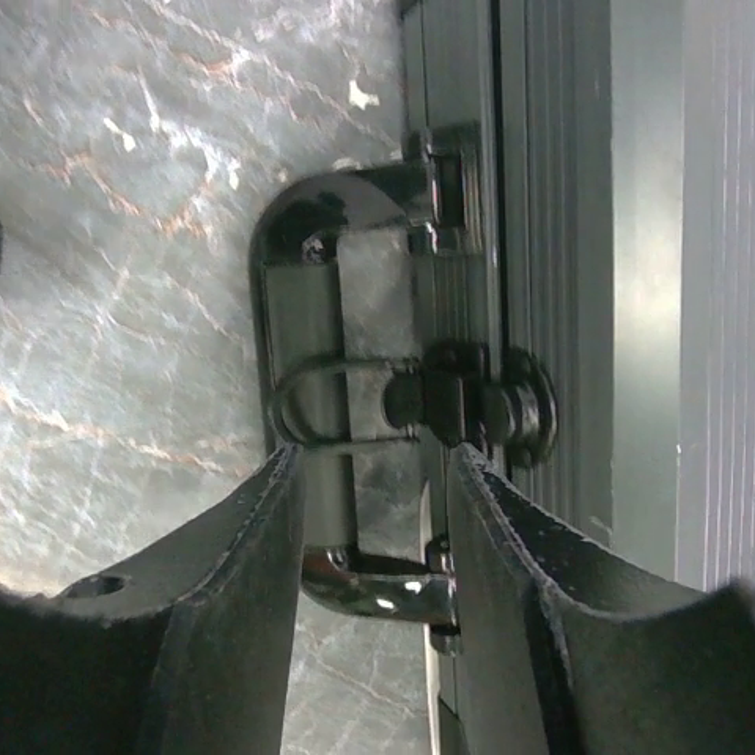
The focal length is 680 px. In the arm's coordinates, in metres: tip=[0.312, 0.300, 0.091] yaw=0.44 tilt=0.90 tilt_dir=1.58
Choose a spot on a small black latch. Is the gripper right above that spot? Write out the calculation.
Small black latch: pixel (444, 397)
Where the gripper would land: (285, 419)
Gap right in the image ≈ 0.041 m
Gap up in the image ≈ 0.007 m
Image right, in the arm's axes = (cos(yaw), sin(yaw)) = (cos(0.44), sin(0.44)) = (0.905, 0.426)
Image up, in the arm's axes = (-sin(yaw), cos(yaw)) = (-0.426, 0.905)
Move = gap right × image right + gap up × image up = 0.041 × (0.905, 0.426) + 0.007 × (-0.426, 0.905) = (0.034, 0.024) m
New position = tip + move = (0.312, 0.300) + (0.034, 0.024) = (0.346, 0.324) m
Distance to move = √(0.034² + 0.024²) = 0.042 m
Lined up (within 0.02 m)? 0.042 ≥ 0.02, so no
